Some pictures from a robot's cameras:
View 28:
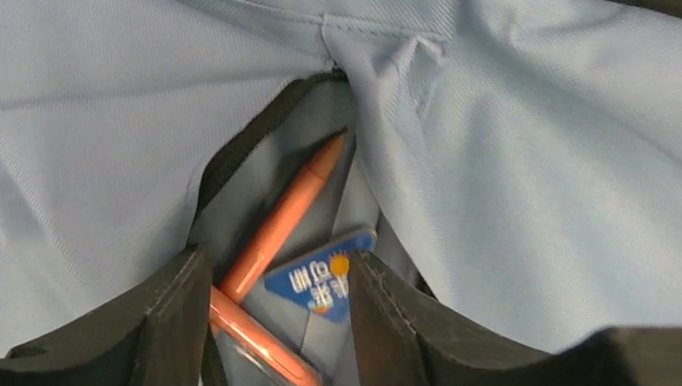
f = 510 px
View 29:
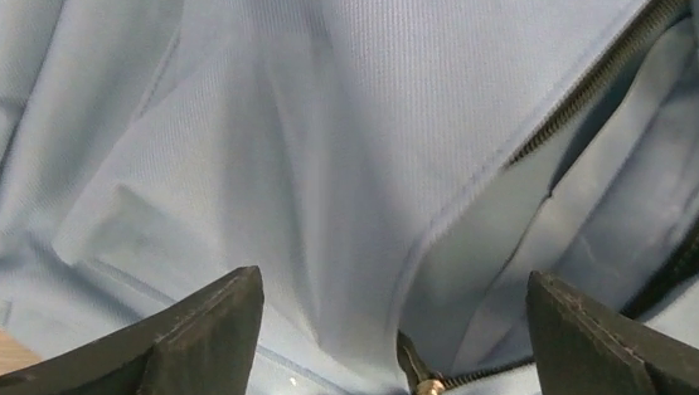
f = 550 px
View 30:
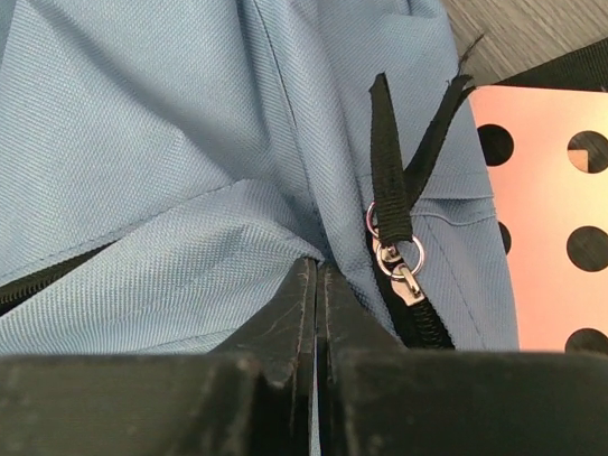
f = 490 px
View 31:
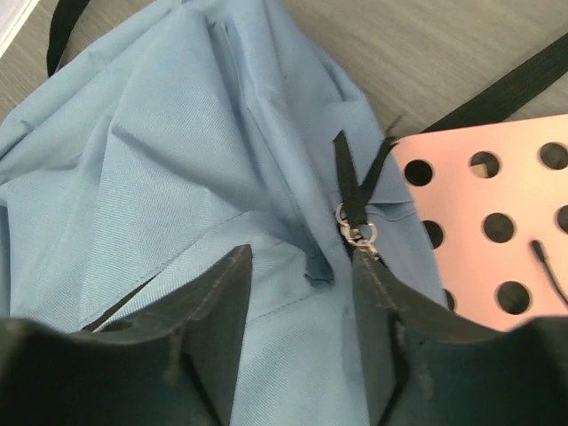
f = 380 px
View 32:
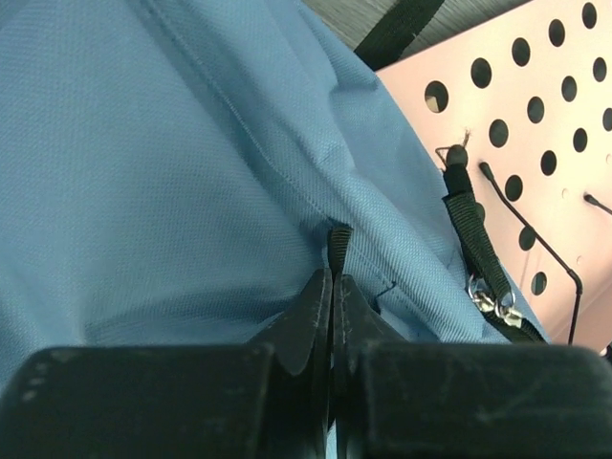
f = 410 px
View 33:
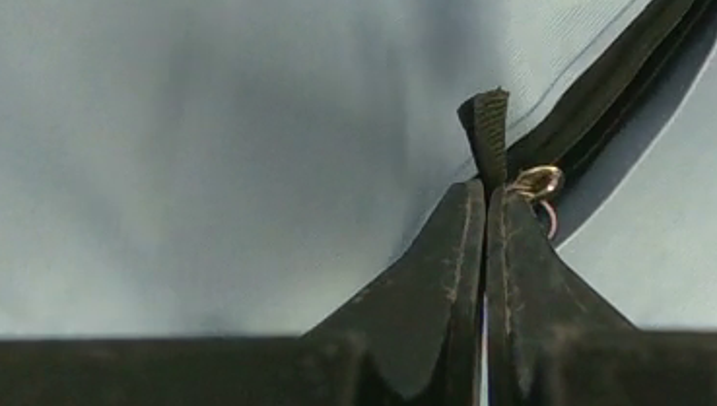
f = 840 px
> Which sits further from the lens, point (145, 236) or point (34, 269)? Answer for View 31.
point (34, 269)
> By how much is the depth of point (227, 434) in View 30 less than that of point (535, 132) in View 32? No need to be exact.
26 cm
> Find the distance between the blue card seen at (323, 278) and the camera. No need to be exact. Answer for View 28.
21 cm
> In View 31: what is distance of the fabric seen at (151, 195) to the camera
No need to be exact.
19 cm
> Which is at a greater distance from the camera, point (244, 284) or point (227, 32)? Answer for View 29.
point (227, 32)
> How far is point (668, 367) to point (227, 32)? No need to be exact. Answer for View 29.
17 cm
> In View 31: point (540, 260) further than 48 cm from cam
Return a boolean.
false
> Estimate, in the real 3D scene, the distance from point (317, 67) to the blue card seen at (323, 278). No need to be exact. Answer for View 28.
9 cm
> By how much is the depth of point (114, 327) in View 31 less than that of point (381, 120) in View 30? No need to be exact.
5 cm
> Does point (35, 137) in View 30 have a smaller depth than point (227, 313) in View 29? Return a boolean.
false
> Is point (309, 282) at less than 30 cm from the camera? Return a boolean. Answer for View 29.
true
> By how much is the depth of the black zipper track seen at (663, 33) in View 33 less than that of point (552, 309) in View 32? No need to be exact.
17 cm
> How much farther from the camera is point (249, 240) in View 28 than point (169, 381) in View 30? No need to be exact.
18 cm
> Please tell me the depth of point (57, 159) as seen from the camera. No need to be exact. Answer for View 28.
15 cm
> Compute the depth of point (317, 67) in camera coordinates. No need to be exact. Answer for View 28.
17 cm
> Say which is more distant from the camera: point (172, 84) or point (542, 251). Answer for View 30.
point (542, 251)
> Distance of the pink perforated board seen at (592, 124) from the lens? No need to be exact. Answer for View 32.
32 cm
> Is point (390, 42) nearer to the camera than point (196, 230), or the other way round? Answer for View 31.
point (196, 230)
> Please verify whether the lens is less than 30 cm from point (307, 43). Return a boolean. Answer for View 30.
true
